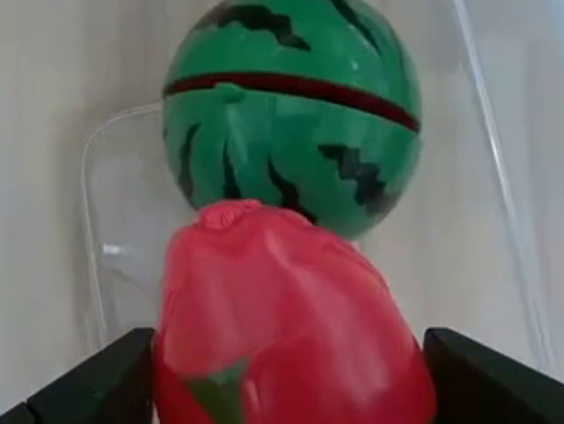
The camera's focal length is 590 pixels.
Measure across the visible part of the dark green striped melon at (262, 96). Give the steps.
Physical size ≈ 5.5 cm
Opposite edges: (168, 78), (418, 127)
Size in pixels = √((418 − 168)² + (127 − 78)²) = 255 px
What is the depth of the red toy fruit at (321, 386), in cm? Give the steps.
Physical size ≈ 4.4 cm
Opposite edges: (155, 386), (431, 386)
Size in pixels = 431 − 155 = 276 px
Distance = focal length × physical size / size in pixels = 590 × 4.4 / 276 = 9.4 cm
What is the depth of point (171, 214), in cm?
17.2
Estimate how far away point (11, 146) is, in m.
0.171
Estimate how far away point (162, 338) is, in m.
0.096
